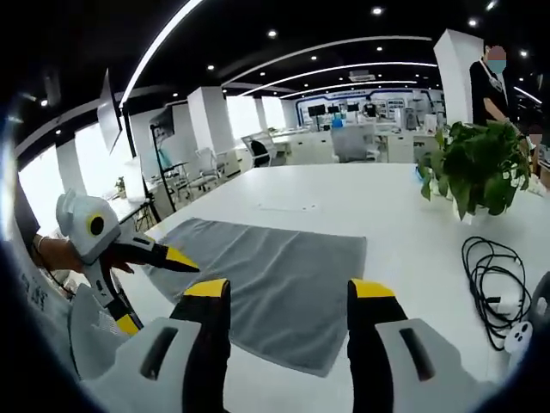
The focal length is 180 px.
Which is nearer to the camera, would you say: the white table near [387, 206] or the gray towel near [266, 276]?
The gray towel is closer to the camera.

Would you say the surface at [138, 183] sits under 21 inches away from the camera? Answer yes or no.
No.

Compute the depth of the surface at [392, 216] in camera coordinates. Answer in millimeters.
Looks like 472 millimeters.

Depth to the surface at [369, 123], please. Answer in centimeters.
About 222.4 centimeters.

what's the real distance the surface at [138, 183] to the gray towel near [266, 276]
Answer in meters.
They're about 0.879 meters apart.

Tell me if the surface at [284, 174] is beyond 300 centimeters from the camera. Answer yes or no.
No.

